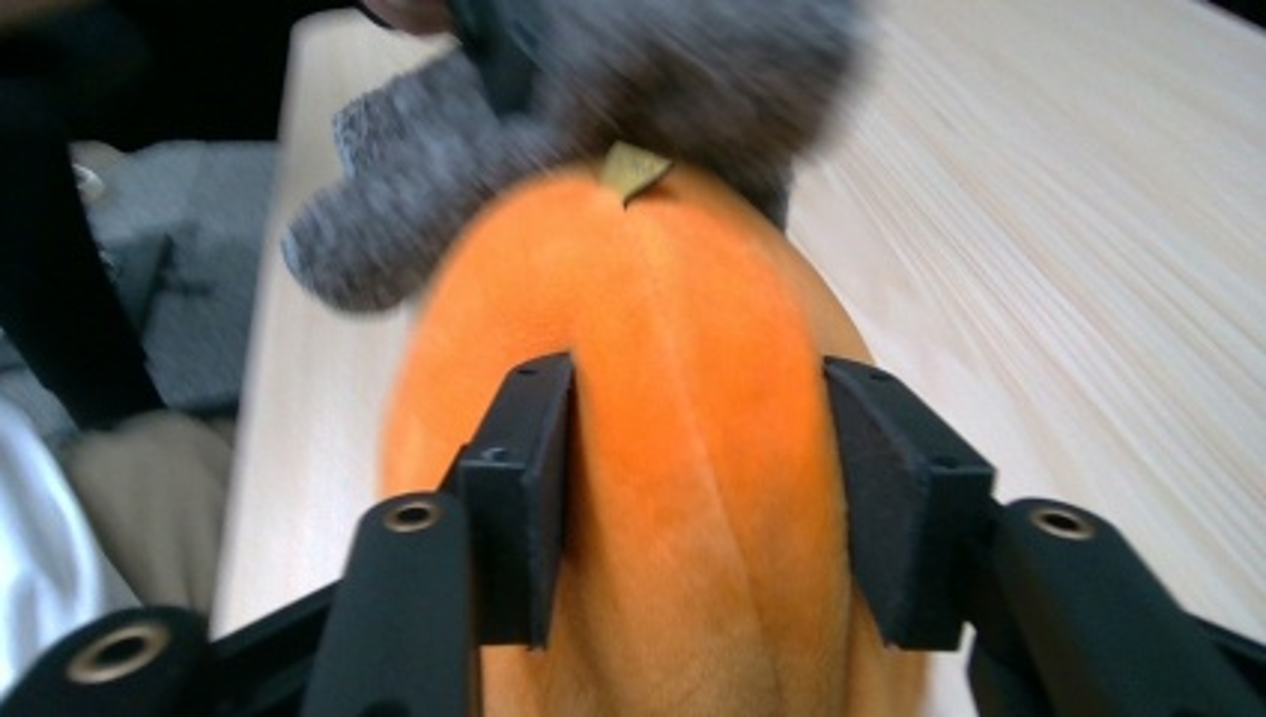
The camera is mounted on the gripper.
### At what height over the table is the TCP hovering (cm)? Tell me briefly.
The tips are 9.5cm up.

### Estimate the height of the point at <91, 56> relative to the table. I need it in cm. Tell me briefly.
It's 4.5cm up.

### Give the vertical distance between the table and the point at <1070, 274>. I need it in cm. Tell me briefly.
It's 0.0cm up.

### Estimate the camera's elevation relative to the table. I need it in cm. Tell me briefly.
The camera is at 18.6cm.

